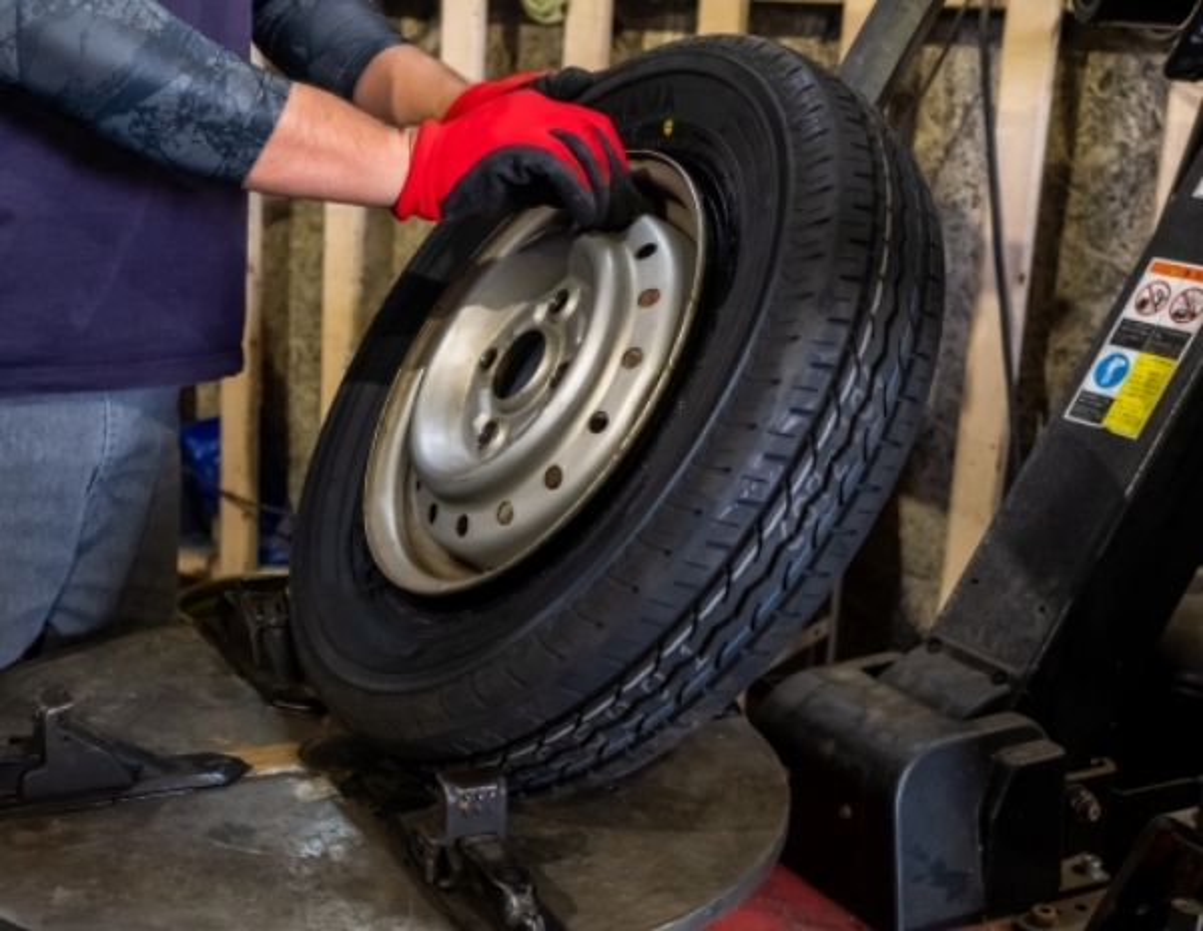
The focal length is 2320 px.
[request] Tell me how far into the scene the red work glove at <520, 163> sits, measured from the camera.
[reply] around 1.58m
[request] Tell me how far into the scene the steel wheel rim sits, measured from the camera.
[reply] around 1.69m
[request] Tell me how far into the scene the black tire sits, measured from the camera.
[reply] around 1.44m
